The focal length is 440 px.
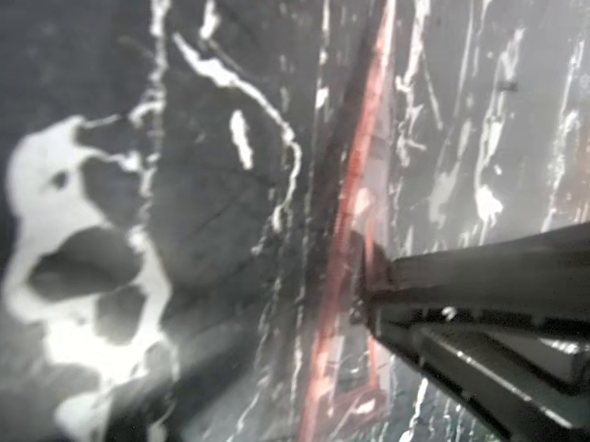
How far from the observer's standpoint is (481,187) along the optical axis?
0.182m

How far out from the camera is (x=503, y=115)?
0.602 feet

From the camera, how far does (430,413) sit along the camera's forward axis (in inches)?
7.70

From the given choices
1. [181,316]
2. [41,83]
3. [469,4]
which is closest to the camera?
[41,83]

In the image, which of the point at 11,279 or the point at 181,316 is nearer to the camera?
the point at 11,279

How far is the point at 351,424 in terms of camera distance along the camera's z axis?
0.468ft

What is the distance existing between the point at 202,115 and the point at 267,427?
2.88 inches

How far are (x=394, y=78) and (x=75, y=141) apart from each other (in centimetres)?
8.4

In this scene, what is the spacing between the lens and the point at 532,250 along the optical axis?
0.118 metres

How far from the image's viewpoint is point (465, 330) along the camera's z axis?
0.378 feet

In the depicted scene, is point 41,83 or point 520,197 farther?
point 520,197

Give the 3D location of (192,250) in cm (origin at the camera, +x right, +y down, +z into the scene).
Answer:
(-1.9, 0.5, 8.3)

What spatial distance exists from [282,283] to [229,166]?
0.031m

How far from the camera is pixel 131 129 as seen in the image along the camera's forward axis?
0.070 m

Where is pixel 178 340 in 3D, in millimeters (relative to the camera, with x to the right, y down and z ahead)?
(-22, 21, 85)

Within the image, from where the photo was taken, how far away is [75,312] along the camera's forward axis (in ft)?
0.228

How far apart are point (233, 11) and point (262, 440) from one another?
0.300ft

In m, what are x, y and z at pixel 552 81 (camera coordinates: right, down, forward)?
(0.132, -0.067, 0.223)

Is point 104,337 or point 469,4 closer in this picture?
point 104,337

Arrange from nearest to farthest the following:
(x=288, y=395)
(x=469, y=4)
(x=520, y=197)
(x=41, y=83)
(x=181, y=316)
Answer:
(x=41, y=83) < (x=181, y=316) < (x=288, y=395) < (x=469, y=4) < (x=520, y=197)

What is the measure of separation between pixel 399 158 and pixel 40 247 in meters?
0.096

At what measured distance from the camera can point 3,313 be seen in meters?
0.062
